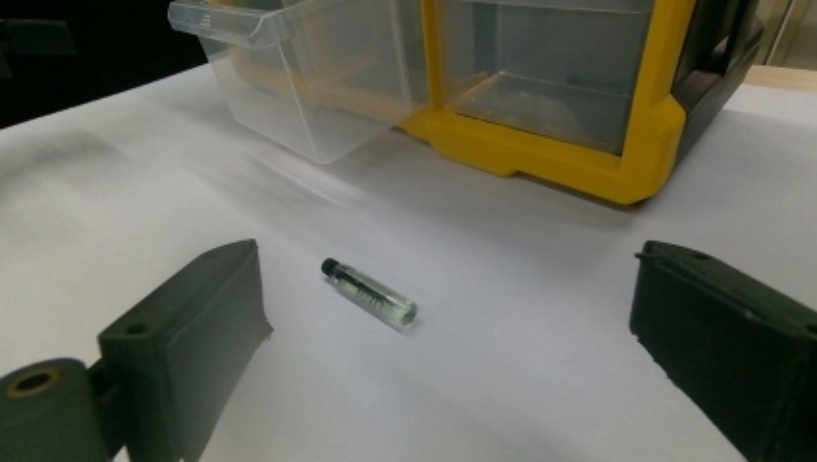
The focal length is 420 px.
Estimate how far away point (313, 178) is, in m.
0.271
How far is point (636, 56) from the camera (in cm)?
17.0
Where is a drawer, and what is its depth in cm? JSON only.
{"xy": [309, 66], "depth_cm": 19.9}
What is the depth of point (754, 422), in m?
0.066
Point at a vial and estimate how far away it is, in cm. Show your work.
Location: (370, 293)
Edge pixels: (359, 305), (375, 279)
Apparent size = sqrt((375 - 359)^2 + (305 - 279)^2) = 31 px
Actual size: about 1.4 cm
Depth = focal length * actual size / apparent size = 420 * 1.4 / 31 = 19.0 cm
